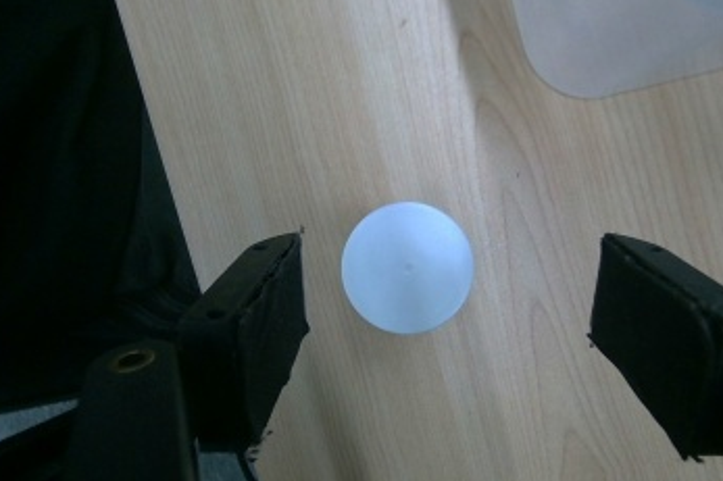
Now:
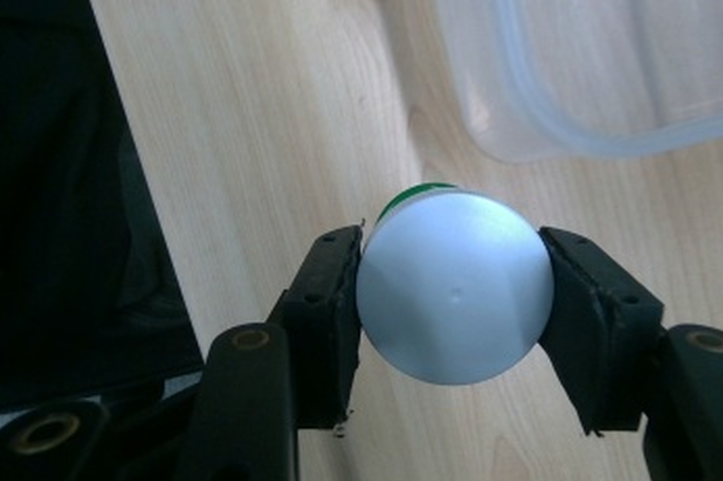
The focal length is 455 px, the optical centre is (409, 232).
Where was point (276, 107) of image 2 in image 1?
[303, 30]
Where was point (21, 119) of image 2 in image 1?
[10, 60]
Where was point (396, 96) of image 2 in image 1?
[445, 18]
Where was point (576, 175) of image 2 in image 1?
[657, 113]
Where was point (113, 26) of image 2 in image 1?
out of view
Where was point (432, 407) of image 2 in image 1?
[488, 392]
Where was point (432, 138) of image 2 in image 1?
[487, 68]
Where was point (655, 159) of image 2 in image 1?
out of view
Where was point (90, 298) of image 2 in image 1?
[87, 277]
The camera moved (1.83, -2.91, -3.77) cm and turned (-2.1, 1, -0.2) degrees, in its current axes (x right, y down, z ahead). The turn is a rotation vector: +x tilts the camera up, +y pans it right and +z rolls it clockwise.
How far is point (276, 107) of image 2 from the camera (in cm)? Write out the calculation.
Same point in image 1: (303, 30)
Lens distortion: small
With the camera's turn undone = (303, 30) rotated by (2.1, -1, 0.2) degrees = (293, 8)
Shift in y = 8 - 107 = -99 px
Pixels from centre = 8 - 232 = -224 px
Depth = (focal length * move down - pixels from centre * move ahead) / shift = (455 * (-2.91) - (-224) * (-3.77)) / (-99) = (-1324.05 - 844.48) / (-99) = -2168.53 / (-99) = 21.9 cm
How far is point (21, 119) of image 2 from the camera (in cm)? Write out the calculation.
Same point in image 1: (10, 60)
Lens distortion: small
With the camera's turn undone = (10, 60) rotated by (2.1, -1, 0.2) degrees = (-10, 36)
Shift in y = 36 - 119 = -83 px
Pixels from centre = 36 - 232 = -196 px
Depth = (focal length * move down - pixels from centre * move ahead) / shift = (455 * (-2.91) - (-196) * (-3.77)) / (-83) = (-1324.05 - 738.92) / (-83) = -2062.97 / (-83) = 24.9 cm
